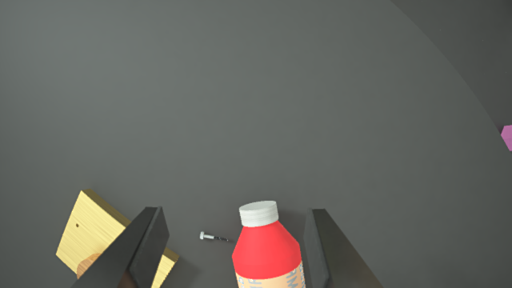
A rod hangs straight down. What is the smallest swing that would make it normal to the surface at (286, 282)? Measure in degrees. 24 deg.
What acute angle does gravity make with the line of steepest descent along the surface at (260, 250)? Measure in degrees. 58 deg.
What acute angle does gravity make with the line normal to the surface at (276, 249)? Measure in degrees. 37 deg.
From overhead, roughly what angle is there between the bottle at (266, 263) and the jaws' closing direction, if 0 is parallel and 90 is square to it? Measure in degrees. 80 deg.
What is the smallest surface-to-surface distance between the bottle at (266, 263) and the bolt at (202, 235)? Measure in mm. 13 mm.
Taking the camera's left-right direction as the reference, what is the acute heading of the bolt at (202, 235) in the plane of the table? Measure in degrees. 9 deg.
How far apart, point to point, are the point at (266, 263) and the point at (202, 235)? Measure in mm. 74 mm.
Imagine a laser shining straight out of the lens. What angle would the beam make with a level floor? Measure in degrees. 88 deg.
